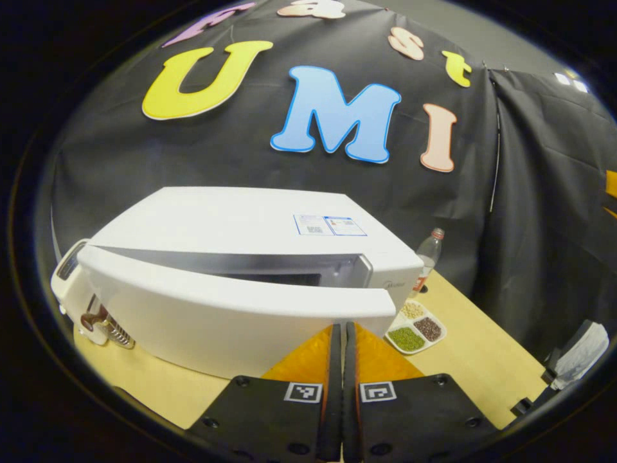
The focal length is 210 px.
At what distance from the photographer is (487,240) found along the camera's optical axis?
674mm

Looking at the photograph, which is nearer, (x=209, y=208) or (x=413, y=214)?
(x=209, y=208)

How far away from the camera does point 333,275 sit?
0.22m

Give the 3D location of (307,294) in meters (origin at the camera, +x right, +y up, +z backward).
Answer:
(-0.002, -0.051, -0.141)

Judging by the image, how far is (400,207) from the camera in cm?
63.9

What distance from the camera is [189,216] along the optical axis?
0.773 ft

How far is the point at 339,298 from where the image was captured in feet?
0.46

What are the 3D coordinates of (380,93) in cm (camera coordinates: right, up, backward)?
(18.9, 47.2, -45.4)

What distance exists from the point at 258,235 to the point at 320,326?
128mm

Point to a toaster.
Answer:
(68, 283)

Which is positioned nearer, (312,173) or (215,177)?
(215,177)

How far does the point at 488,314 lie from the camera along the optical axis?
24.59 inches

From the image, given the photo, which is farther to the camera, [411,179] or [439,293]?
[411,179]

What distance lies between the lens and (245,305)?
0.407 ft

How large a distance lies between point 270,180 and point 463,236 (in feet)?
2.63

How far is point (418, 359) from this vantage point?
30.0 cm

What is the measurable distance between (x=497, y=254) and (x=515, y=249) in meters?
0.09
